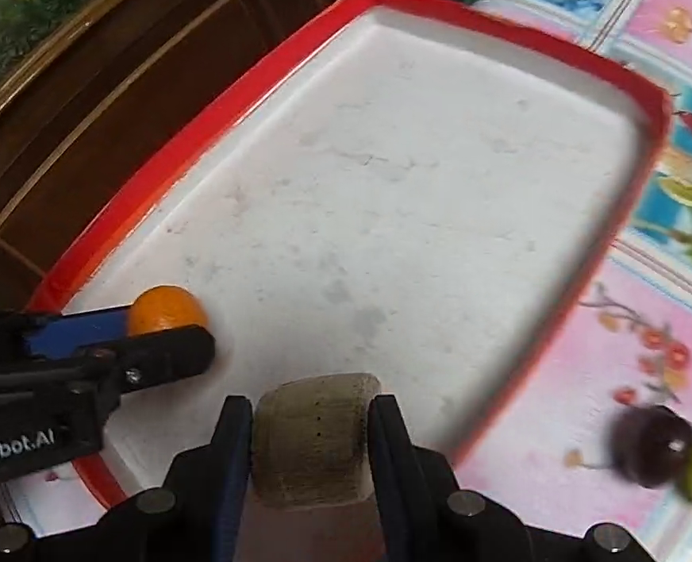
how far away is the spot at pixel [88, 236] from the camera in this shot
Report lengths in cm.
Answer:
22.9 cm.
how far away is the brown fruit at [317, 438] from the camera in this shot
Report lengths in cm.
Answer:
11.4 cm.
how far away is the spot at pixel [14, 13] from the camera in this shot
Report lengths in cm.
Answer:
60.5 cm.
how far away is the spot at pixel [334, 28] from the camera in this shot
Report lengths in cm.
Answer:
27.8 cm.
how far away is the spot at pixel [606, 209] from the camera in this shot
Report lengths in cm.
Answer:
19.7 cm.
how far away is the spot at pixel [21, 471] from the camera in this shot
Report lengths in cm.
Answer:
8.9 cm.
